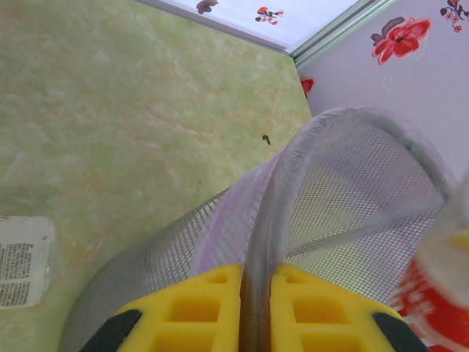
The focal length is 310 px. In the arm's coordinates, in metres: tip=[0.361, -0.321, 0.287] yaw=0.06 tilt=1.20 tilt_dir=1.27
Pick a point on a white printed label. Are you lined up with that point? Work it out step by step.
White printed label: at (27, 238)
Spot straight below the gripper: (255, 260)
Gap right in the image ~ -0.040 m
Gap up in the image ~ 0.044 m
Image right, in the arm's axes = (cos(yaw), sin(yaw)) = (cos(0.06), sin(0.06)) = (0.998, 0.060)
Image up, in the arm's axes = (-sin(yaw), cos(yaw)) = (-0.060, 0.998)
Move = gap right * image right + gap up * image up = -0.040 * (0.998, 0.060) + 0.044 * (-0.060, 0.998) = (-0.043, 0.042) m
New position = tip + move = (0.361, -0.321) + (-0.043, 0.042) = (0.318, -0.279) m
Length of the move = sqrt((-0.043)**2 + 0.042**2) = 0.060 m
Lined up (within 0.02 m)? 0.060 >= 0.02, so no
